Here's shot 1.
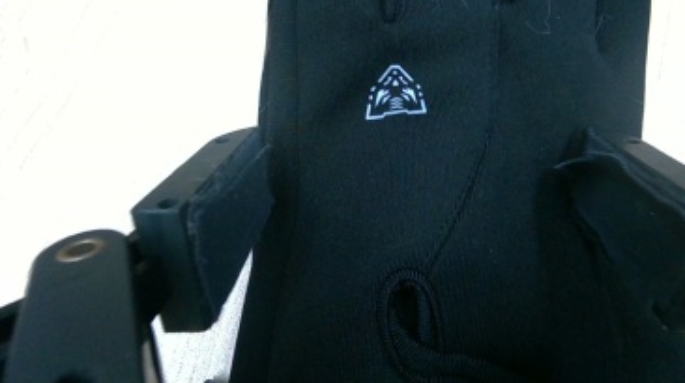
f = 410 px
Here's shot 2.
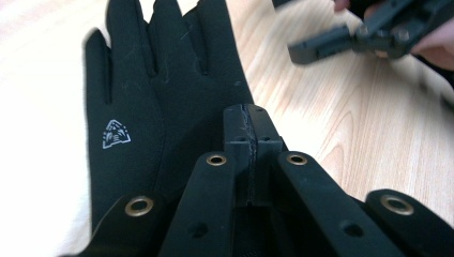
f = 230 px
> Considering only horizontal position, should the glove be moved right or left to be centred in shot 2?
Right
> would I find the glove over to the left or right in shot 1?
Right
